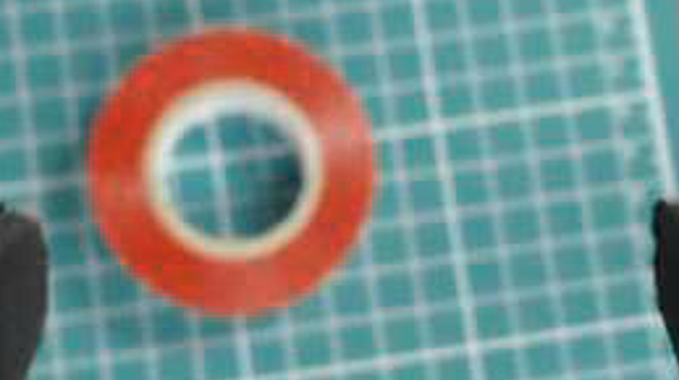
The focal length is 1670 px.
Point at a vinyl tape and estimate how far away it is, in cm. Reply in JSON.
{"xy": [200, 77], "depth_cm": 34.8}
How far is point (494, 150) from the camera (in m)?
0.367
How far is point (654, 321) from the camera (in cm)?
36.4
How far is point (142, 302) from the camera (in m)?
0.357
